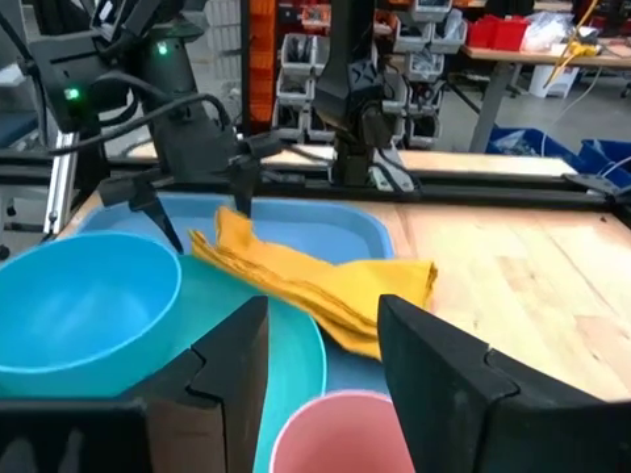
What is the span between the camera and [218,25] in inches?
92.66

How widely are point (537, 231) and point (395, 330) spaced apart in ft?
1.783

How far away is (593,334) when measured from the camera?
41.8 centimetres

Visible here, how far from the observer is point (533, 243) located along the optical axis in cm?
54.2

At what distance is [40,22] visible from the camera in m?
0.447

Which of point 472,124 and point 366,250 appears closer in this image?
point 366,250

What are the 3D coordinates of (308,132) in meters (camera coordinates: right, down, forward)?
(-0.042, -0.528, 2.156)

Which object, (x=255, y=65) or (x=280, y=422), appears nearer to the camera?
(x=280, y=422)

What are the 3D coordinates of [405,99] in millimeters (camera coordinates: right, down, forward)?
(429, -663, 2089)

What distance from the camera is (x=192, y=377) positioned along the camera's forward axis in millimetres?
62

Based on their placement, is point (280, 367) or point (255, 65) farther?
point (255, 65)

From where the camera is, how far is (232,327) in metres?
0.081

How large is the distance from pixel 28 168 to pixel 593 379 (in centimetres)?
71.2

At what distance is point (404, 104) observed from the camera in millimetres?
2091

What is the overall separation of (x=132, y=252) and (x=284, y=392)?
0.163 meters

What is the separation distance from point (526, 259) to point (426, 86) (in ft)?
5.763

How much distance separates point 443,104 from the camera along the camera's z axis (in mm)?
3761

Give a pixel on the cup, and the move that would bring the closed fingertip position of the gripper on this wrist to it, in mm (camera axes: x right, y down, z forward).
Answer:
[338,434], offset (10, 83, 110)
